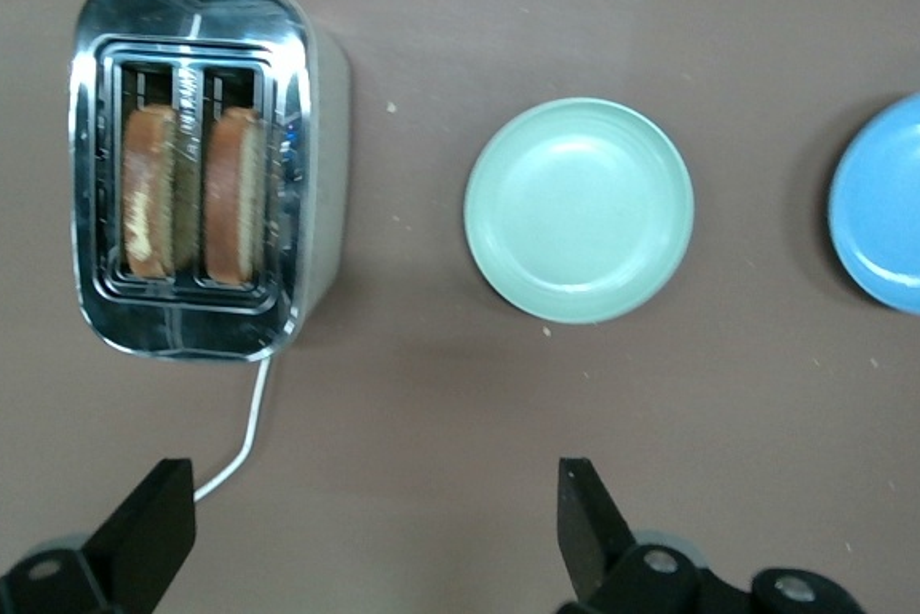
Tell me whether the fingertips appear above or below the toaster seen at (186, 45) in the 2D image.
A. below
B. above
A

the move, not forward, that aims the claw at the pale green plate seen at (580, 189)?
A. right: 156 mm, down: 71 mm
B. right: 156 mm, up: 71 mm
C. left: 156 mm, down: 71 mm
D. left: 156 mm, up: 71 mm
B

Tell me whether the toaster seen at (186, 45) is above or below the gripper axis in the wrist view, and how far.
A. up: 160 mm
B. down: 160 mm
A

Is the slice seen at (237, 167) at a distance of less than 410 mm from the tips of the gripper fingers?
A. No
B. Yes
B

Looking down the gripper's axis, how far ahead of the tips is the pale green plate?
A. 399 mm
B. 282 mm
A

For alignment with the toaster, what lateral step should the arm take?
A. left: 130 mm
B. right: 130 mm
A

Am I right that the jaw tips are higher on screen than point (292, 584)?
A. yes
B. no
A

